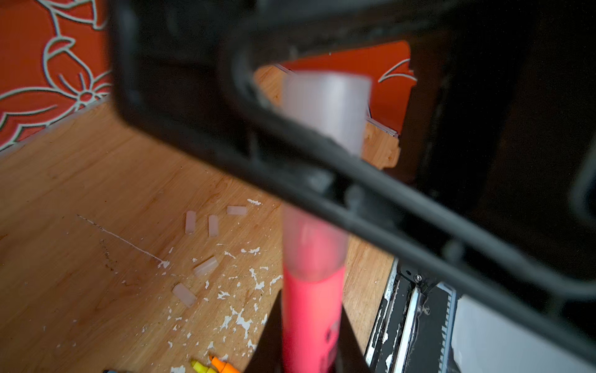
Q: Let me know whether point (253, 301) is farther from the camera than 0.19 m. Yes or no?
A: yes
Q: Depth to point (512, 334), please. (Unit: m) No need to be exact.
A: approximately 0.39 m
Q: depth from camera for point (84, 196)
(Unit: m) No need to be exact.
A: approximately 0.37 m
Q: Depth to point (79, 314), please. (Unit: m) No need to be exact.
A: approximately 0.30 m
